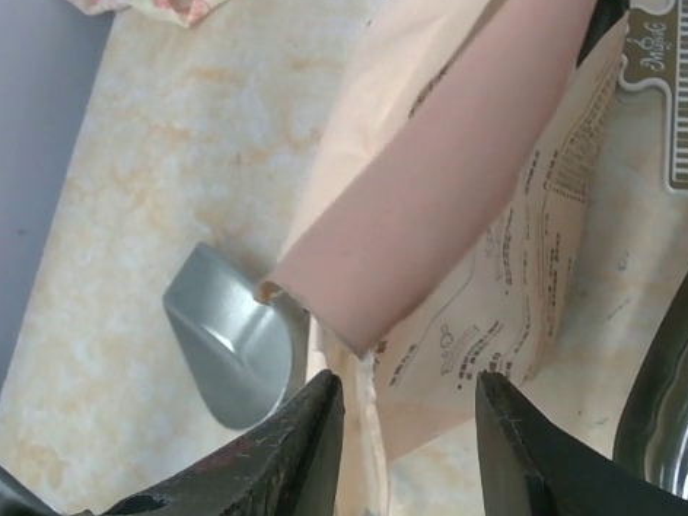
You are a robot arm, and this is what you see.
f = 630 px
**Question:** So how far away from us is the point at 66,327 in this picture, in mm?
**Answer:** 572 mm

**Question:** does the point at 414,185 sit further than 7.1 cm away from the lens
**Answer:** Yes

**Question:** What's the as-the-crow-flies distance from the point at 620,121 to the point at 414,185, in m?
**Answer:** 0.231 m

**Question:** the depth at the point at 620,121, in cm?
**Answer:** 31.9 cm

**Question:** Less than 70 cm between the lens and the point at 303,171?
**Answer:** Yes

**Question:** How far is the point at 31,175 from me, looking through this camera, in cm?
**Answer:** 63.7 cm

